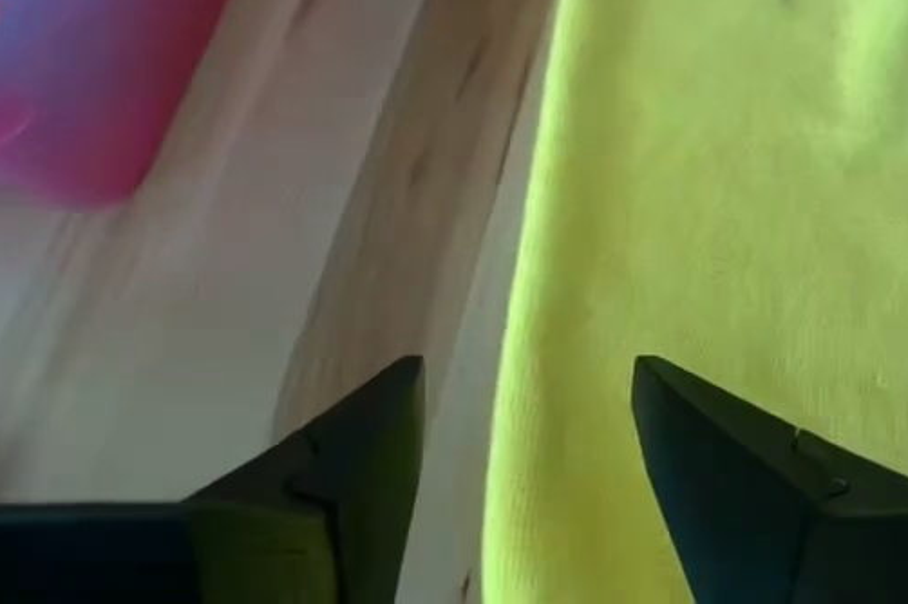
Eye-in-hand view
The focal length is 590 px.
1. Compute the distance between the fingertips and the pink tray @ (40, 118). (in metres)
0.142 m
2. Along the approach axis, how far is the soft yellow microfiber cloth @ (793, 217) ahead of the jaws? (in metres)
0.067 m
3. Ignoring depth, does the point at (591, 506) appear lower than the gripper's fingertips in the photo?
Yes
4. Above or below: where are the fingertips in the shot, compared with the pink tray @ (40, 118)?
Below
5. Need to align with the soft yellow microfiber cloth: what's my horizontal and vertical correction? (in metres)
Right: 0.077 m, up: 0.016 m
